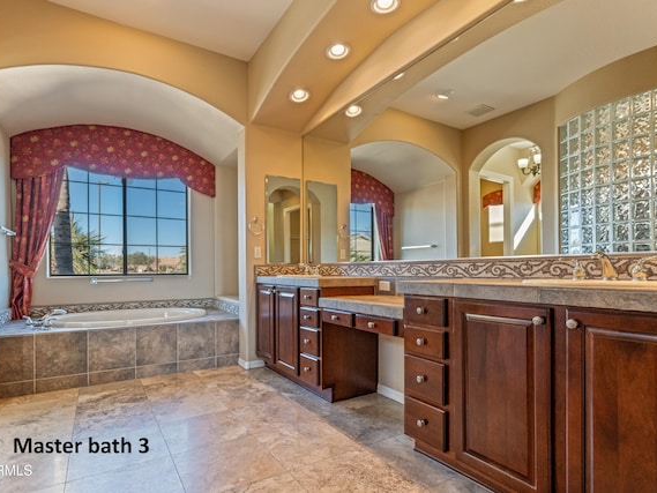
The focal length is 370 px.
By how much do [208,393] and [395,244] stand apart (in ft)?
6.22

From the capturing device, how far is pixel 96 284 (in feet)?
13.4

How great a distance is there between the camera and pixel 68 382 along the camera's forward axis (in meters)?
2.97

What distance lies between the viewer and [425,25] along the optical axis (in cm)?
238

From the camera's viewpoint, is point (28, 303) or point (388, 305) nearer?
point (388, 305)

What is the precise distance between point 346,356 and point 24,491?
193cm

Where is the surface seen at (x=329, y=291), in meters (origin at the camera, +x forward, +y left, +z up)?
(2.73, -0.01, -0.34)

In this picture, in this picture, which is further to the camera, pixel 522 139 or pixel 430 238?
pixel 430 238

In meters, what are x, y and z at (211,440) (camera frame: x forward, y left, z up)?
(2.08, 0.67, -1.11)

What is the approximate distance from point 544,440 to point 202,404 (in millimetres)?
2172

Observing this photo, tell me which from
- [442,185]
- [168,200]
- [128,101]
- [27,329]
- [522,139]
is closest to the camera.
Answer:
[522,139]

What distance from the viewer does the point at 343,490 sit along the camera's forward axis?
1626mm

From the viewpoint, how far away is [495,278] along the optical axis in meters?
2.12

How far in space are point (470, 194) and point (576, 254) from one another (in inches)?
29.4

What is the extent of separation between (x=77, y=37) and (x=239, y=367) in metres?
3.18

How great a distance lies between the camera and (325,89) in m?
3.28

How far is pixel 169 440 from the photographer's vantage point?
81.8 inches

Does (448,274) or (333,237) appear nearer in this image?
(448,274)

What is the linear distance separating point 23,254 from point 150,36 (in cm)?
254

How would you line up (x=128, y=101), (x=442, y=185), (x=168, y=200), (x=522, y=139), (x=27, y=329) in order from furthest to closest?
1. (x=168, y=200)
2. (x=128, y=101)
3. (x=27, y=329)
4. (x=442, y=185)
5. (x=522, y=139)

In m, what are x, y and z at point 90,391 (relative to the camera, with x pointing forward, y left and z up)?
(2.89, 1.92, -1.17)

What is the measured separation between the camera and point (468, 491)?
162cm

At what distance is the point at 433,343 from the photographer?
1.80 m
